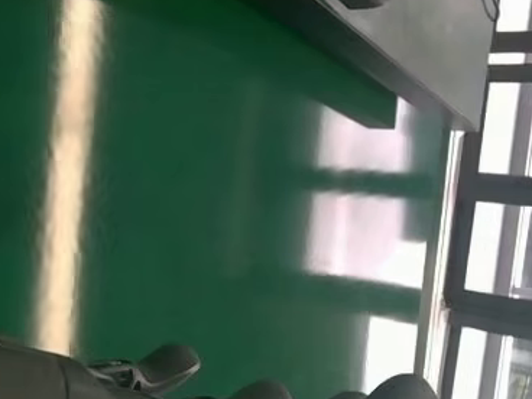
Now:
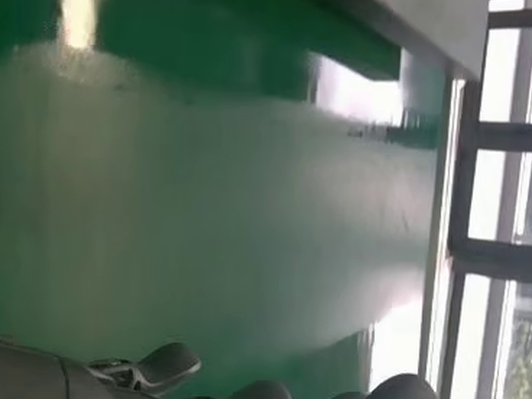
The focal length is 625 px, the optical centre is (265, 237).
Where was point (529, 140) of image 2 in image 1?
[528, 193]
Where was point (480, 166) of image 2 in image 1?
[478, 218]
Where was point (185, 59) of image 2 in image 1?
[166, 94]
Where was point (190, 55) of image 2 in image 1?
[171, 89]
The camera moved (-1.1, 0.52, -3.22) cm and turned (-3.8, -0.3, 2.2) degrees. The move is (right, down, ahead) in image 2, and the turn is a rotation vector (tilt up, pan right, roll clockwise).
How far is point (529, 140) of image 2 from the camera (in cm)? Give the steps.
In image 1: (528, 193)
Lens distortion: small
With the camera's turn undone = (528, 193) rotated by (3.8, 0.3, -2.2) degrees = (531, 141)
Disparity in x = 531 − 529 = 2 px, too small to triangulate
Depth by eye ≈ 319.1 cm
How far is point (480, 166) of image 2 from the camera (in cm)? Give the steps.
In image 1: (478, 218)
Lens distortion: small
With the camera's turn undone = (478, 218) rotated by (3.8, 0.3, -2.2) degrees = (481, 168)
Disparity in y = 168 − 166 = 2 px, too small to triangulate
Depth by eye ≈ 342.5 cm
